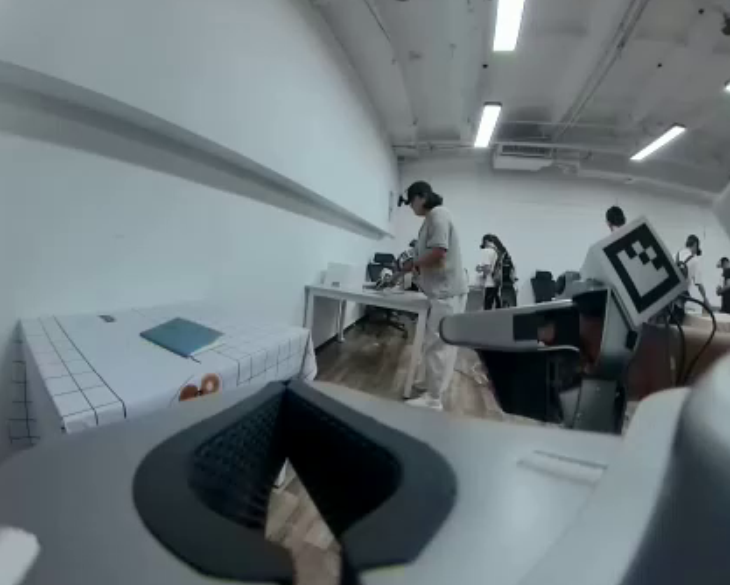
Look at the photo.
Work out how far the person at 436,270 is from the camera's viewpoint. Give it in metres. Reply in plain English. In camera coordinates, the person at 436,270 has a depth of 1.80 metres.
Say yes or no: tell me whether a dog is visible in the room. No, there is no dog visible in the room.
So how far away from us is the notebook at 182,335 in this picture (metres)? Reply in plain English. The notebook at 182,335 sits 0.62 metres from the camera.
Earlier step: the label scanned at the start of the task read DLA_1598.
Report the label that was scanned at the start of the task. The label scanned at the start of the task was DLA_1598.
Work out how far point 205,102 is from the camera's viewpoint. Give it in metres. Reply in plain English. The distance from the camera to point 205,102 comes out to 0.74 metres.
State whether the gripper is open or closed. Open
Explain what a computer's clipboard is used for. It temporarily holds copied or cut data so that it can be pasted elsewhere.
By what amount is point 350,188 deeper than the tabletop at 90,370 (metres)? Reply in plain English. The extra depth of point 350,188 over the tabletop at 90,370 is 2.12 metres.
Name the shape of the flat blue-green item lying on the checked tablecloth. Rectangular
